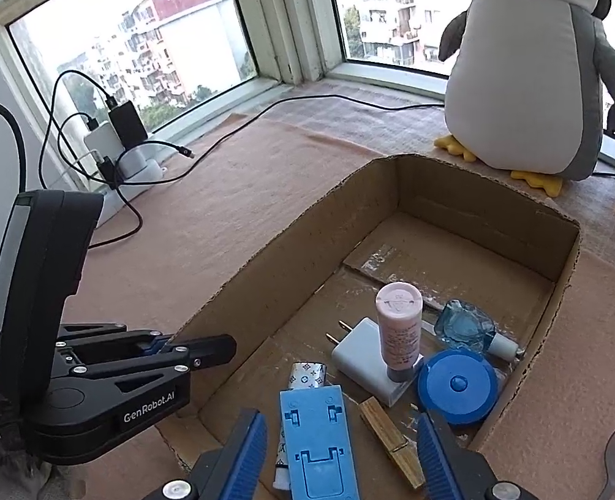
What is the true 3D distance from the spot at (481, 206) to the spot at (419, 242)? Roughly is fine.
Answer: Around 6 centimetres.
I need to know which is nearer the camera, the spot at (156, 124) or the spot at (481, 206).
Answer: Pretty sure it's the spot at (481, 206).
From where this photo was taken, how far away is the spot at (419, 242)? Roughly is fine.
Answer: It's roughly 30 centimetres from the lens.
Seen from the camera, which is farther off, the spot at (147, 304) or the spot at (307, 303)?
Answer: The spot at (147, 304) is the more distant one.
